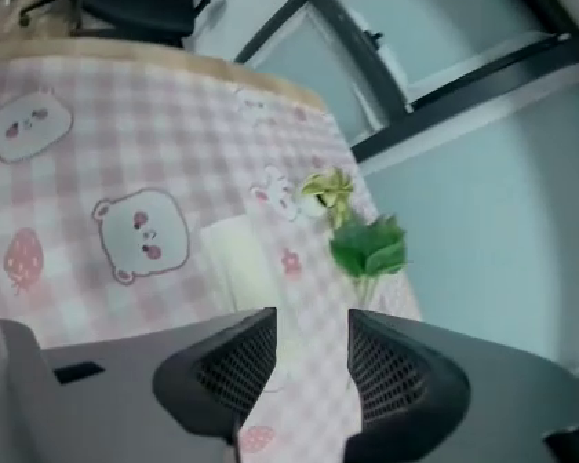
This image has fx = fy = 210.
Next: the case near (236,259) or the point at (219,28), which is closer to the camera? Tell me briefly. Going with the case near (236,259).
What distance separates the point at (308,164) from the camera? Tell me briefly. Close to 0.375 meters.
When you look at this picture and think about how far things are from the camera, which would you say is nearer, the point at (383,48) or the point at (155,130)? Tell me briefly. Should be the point at (155,130).
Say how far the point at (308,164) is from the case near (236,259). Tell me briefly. 0.233 meters or so.
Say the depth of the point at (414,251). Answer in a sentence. I'd say 0.906 meters.
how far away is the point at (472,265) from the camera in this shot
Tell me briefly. 0.737 meters or so.
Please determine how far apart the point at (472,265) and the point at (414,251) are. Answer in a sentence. It comes to 0.283 meters.
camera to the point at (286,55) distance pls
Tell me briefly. Around 0.967 meters.
